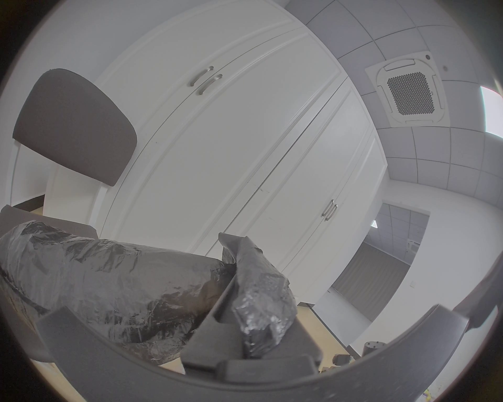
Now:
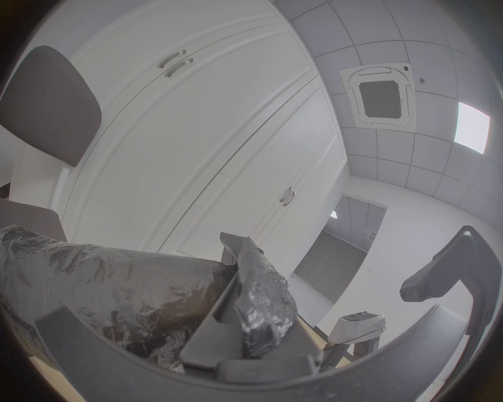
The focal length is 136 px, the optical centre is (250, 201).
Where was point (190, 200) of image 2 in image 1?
[229, 218]
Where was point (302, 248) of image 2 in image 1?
[341, 262]
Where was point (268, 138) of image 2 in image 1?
[307, 149]
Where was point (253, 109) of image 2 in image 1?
[289, 120]
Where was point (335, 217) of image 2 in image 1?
[375, 226]
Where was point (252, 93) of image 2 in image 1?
[286, 103]
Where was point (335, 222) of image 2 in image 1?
[375, 232]
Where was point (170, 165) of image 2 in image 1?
[209, 182]
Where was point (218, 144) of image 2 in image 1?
[257, 159]
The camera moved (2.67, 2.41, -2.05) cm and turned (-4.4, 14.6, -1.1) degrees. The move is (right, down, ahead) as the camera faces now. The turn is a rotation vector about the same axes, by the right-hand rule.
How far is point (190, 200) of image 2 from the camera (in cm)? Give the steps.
Match in image 1: (229, 218)
Lens distortion: small
Corrected for the turn = (229, 218) rotated by (4.4, -14.6, 1.1) degrees = (191, 208)
Parallax in y = 208 − 200 = 8 px, too small to triangulate
Depth ≈ 48.3 cm
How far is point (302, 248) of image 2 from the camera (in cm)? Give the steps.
Match in image 1: (341, 262)
Lens distortion: too large to triangulate
Depth ≈ 233.3 cm
